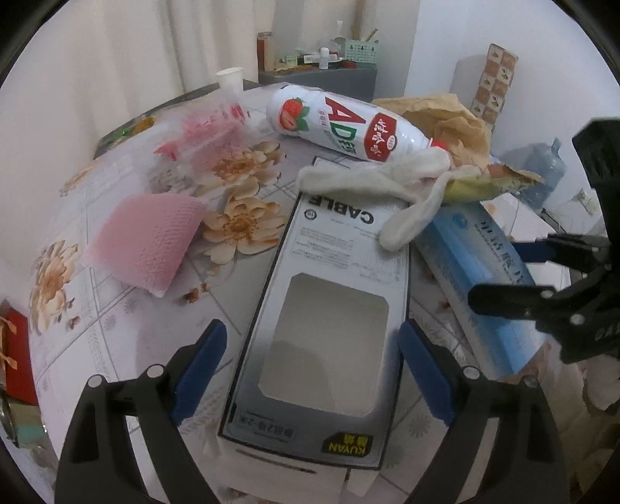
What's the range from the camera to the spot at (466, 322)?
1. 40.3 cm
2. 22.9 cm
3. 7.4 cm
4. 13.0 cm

4.

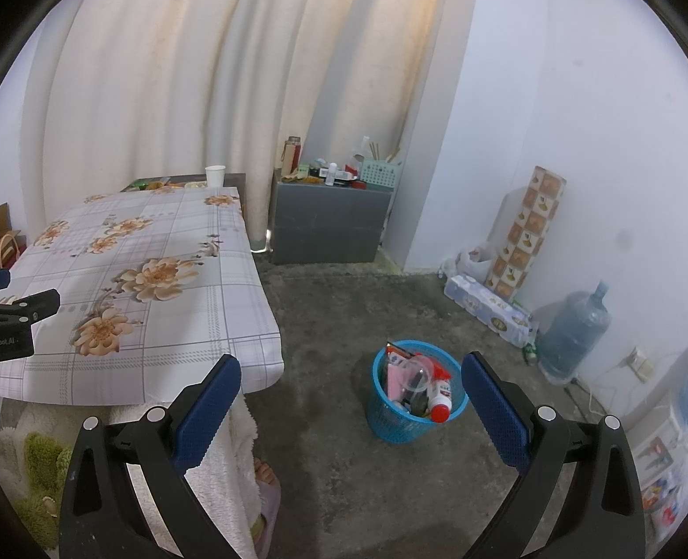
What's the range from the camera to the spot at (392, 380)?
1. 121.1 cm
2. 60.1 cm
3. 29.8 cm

2.

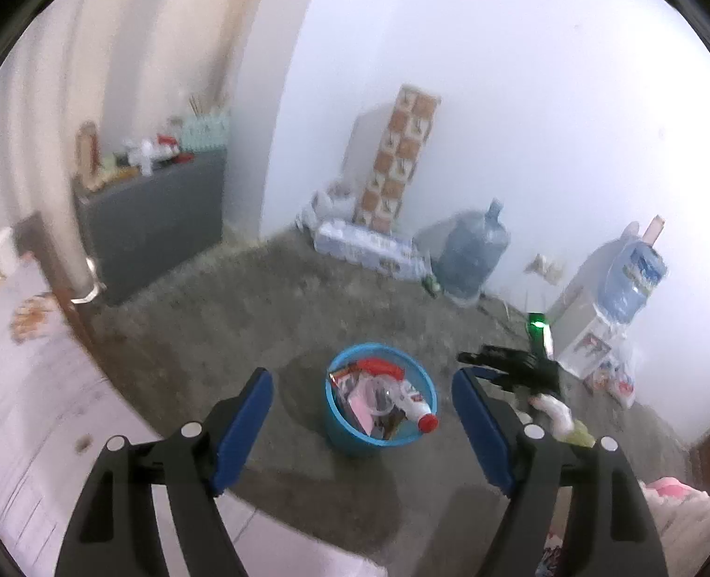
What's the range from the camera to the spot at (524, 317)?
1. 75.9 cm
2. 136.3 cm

2.

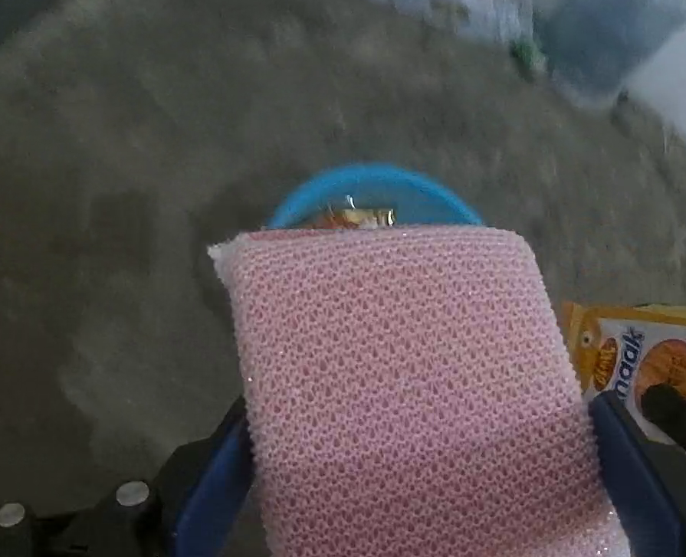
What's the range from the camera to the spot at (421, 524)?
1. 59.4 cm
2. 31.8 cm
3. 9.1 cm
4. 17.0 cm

3.

